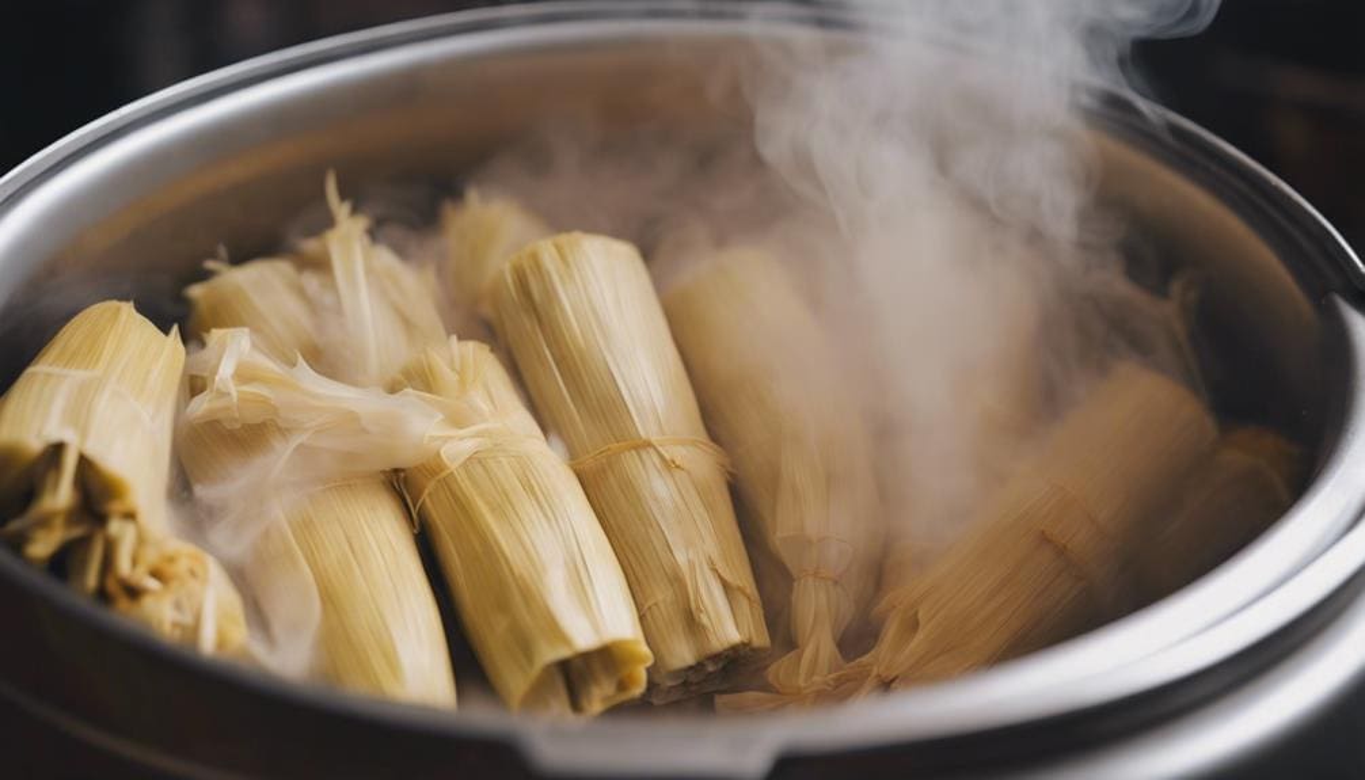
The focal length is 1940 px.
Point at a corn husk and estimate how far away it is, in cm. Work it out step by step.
Location: (634, 446)
Opposite edges: (551, 242), (723, 664)
Size in the image = √((723 - 551)² + (664 - 242)²) = 456 px
Physical size ≈ 12.5 cm
Distance from the camera = focal length × physical size / size in the image = 1940 × 12.5 / 456 = 53.2 cm
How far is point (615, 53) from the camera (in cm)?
62.5
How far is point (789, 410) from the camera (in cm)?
55.2
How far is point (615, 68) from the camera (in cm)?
62.6
